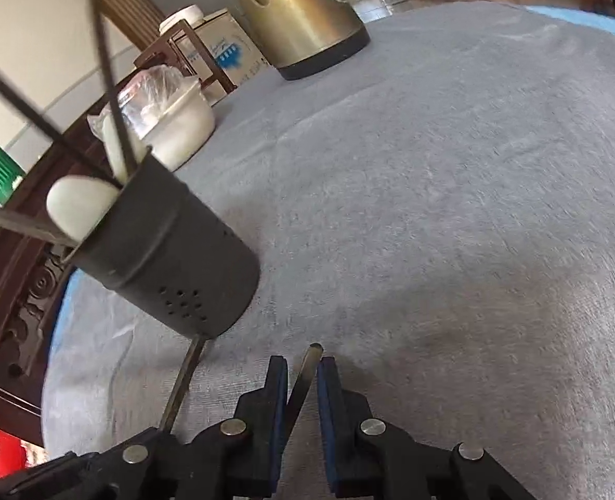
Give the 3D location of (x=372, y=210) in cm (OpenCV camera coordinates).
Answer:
(3.7, -2.2, 17.9)

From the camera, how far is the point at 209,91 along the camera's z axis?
1.42m

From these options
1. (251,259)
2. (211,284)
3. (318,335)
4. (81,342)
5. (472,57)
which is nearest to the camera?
(318,335)

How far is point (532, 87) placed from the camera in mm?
171

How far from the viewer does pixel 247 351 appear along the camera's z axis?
0.16m

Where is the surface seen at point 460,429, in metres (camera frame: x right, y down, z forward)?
(0.056, 0.062, 0.091)

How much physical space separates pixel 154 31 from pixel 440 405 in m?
2.88

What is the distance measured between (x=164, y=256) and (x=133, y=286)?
2.3 cm

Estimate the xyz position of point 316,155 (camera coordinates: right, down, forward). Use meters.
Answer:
(0.007, -0.075, 0.248)

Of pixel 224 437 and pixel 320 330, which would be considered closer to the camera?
pixel 224 437

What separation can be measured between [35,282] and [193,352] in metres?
0.44

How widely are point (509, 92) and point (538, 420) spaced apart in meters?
0.21

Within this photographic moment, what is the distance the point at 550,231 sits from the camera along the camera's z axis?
0.375 feet

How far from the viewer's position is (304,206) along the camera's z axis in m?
0.21

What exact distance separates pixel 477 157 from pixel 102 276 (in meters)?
0.21

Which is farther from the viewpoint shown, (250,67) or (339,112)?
(250,67)

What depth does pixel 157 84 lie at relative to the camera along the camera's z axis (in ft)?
1.24

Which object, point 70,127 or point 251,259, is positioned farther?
point 70,127

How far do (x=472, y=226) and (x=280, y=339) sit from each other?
110mm

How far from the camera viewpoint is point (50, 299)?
0.41 metres

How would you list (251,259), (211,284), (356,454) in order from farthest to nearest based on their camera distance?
(251,259)
(211,284)
(356,454)

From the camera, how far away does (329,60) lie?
0.38m

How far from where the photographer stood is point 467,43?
25.6 centimetres
